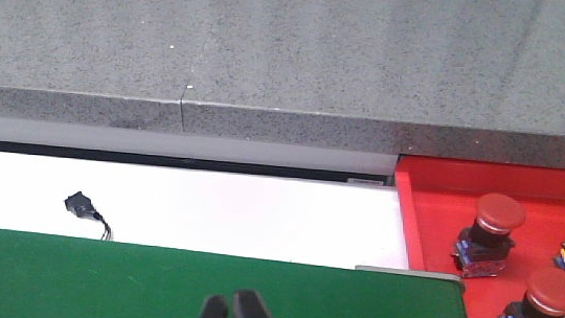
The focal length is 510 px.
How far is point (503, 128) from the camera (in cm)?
47.8
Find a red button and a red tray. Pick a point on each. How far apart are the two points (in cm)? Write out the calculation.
Red button: pixel (500, 214), depth ≈ 42.4 cm
Red tray: pixel (441, 189), depth ≈ 54.2 cm
Gap across the image ≈ 2.1 cm
Depth gap = 54.2 - 42.4 = 11.8 cm
Straight-line distance = sqrt(gap across the image^2 + depth gap^2) = sqrt(2.1^2 + 11.8^2) = 12.0 cm
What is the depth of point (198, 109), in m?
0.510
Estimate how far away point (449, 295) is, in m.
0.376
